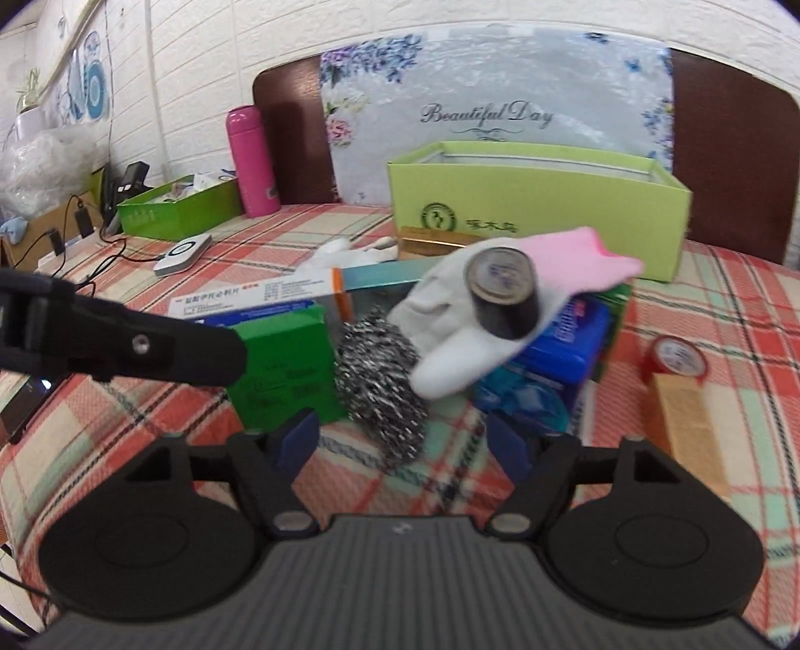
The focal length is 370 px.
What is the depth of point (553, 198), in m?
0.28
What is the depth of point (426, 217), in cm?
34.5
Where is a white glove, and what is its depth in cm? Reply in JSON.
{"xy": [450, 350], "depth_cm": 15.9}
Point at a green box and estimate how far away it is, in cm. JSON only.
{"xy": [285, 370], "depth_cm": 17.7}
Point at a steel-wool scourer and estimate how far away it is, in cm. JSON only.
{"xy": [380, 380], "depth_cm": 15.9}
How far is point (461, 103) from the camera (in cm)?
41.3
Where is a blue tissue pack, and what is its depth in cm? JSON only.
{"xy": [565, 340], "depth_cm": 14.8}
